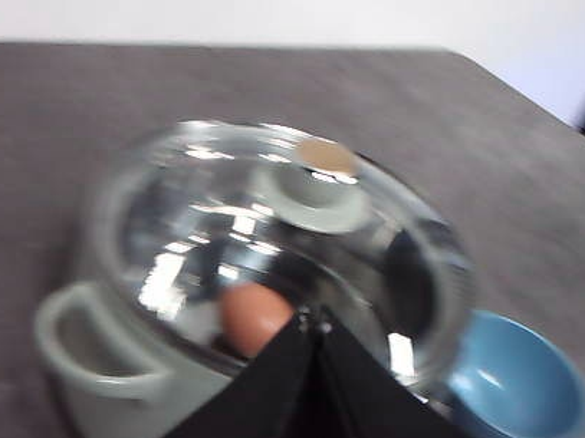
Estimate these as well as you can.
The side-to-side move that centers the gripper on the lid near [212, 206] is 71 mm to the left.
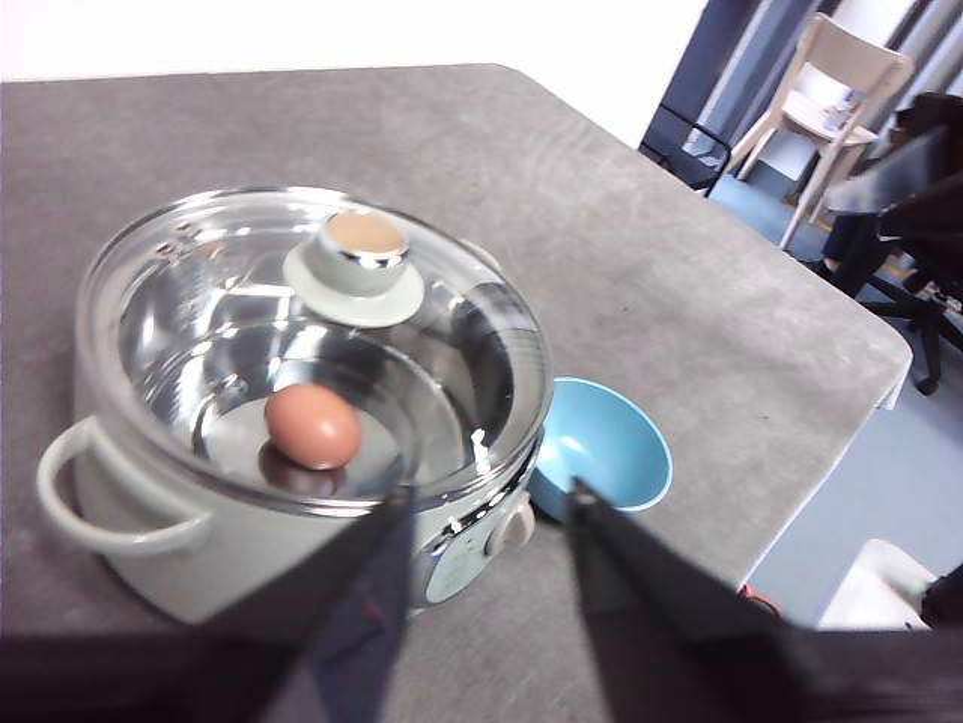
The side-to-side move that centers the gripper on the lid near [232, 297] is 153 mm to the left.
